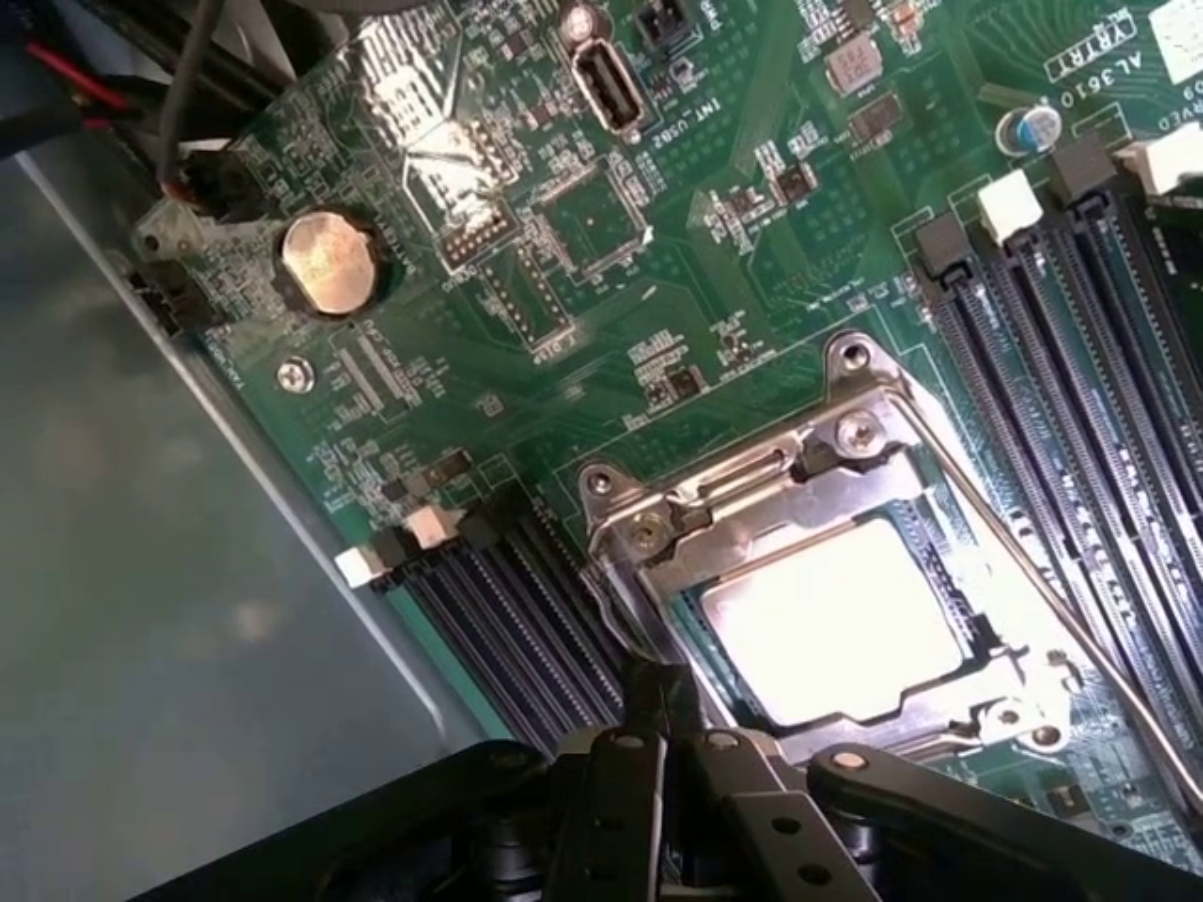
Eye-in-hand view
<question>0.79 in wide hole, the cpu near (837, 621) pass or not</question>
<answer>No</answer>
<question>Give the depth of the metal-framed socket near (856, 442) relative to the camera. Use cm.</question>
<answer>Approximately 13.7 cm</answer>
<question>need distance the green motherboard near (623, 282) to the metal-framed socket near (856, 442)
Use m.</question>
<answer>Approximately 0.053 m</answer>
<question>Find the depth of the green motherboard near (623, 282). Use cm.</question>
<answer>Approximately 14.1 cm</answer>
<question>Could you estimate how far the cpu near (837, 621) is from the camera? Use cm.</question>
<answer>Approximately 15.0 cm</answer>
